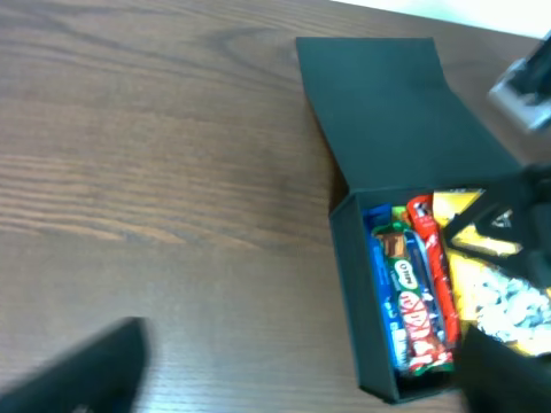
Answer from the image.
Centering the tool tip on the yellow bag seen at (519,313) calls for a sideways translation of 20 centimetres to the right.
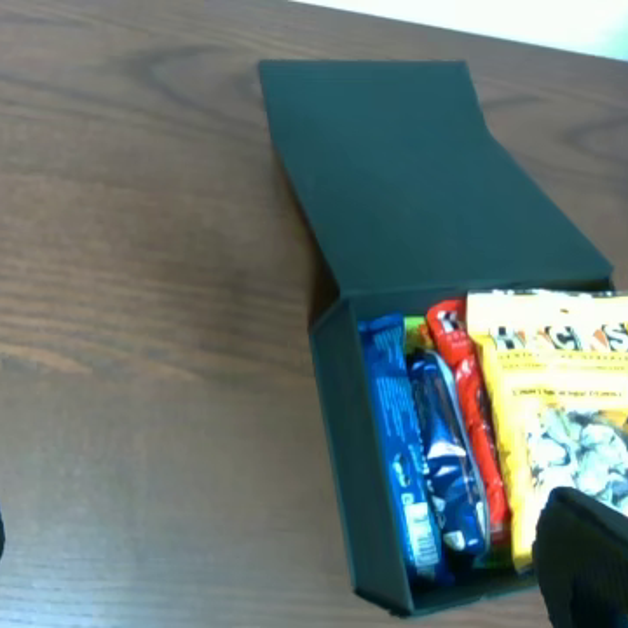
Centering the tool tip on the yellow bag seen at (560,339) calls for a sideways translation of 19 centimetres to the right.
